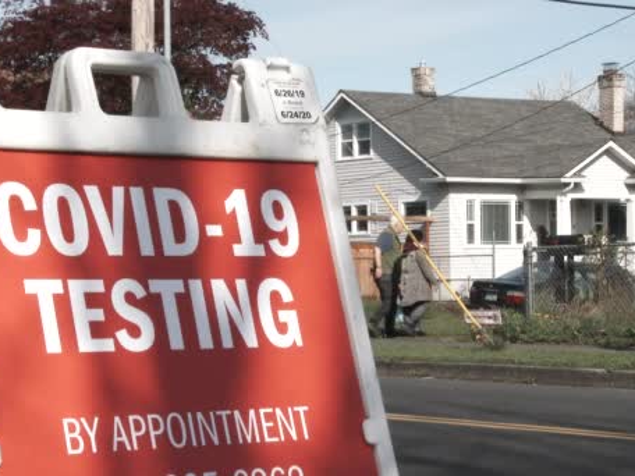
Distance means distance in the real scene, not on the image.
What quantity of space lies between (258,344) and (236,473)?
0.32 metres

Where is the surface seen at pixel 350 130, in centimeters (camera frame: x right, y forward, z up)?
(100, 4455, 329)

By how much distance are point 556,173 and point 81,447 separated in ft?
124

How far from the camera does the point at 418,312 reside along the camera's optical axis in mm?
22918

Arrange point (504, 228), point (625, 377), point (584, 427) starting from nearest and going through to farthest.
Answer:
point (584, 427)
point (625, 377)
point (504, 228)

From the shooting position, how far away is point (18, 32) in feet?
92.2

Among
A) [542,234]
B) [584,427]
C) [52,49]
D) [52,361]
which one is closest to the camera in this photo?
[52,361]

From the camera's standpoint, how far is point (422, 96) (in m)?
46.2

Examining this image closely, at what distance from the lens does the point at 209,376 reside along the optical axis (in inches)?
141

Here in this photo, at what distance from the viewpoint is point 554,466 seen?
9660 millimetres

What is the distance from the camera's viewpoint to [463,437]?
1117cm

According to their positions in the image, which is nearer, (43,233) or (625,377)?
(43,233)

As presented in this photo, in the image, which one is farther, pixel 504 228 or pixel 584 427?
pixel 504 228

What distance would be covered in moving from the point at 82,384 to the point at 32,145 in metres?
0.58

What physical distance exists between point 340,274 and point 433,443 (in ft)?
23.6

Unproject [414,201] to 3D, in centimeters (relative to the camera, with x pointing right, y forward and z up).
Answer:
(277, 4187, 106)

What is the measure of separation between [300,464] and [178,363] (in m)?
0.41

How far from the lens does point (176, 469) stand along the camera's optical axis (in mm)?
3491

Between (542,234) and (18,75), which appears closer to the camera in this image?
(18,75)

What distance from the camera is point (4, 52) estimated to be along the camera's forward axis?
92.4 ft

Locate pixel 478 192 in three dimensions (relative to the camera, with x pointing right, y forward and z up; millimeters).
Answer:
(4511, 41006, 1269)

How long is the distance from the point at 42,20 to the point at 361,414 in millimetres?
25322

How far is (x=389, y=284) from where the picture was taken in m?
23.7
